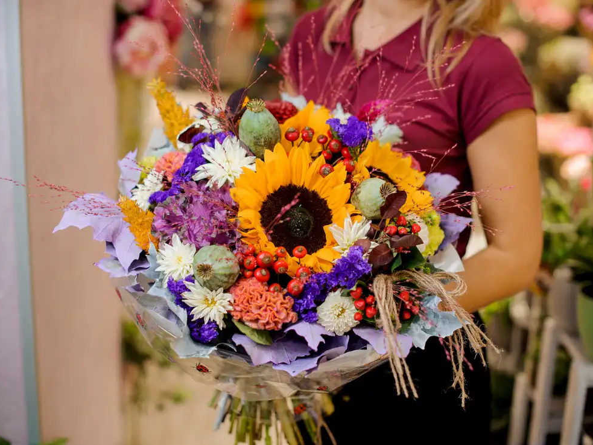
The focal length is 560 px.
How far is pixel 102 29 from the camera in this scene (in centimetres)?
163

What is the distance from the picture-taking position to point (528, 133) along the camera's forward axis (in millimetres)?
939

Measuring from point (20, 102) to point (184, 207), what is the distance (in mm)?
527

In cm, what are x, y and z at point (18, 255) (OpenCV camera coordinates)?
(-53, 6, 107)

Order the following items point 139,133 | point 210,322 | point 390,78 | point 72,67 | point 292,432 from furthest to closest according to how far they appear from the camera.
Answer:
point 139,133, point 72,67, point 390,78, point 292,432, point 210,322

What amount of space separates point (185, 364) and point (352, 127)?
15.1 inches

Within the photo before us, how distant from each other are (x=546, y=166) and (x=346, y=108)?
2.11 meters

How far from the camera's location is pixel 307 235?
0.70m

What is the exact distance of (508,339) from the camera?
226cm

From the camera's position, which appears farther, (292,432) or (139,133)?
(139,133)

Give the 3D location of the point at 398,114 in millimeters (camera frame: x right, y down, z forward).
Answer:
(155, -165, 848)

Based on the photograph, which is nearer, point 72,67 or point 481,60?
point 481,60

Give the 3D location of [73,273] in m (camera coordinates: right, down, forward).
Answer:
(-0.57, 0.13, 1.43)

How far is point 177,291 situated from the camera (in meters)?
0.67

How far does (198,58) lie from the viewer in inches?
31.8

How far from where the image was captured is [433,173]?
922 millimetres

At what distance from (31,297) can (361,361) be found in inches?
28.7

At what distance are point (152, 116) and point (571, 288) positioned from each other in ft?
5.84

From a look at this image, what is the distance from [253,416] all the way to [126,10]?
135 centimetres

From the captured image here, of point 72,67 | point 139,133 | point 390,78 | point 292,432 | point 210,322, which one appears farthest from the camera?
point 139,133

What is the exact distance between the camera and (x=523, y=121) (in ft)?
3.07

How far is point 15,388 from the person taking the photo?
113 cm

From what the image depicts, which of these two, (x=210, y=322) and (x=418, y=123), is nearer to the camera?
(x=210, y=322)
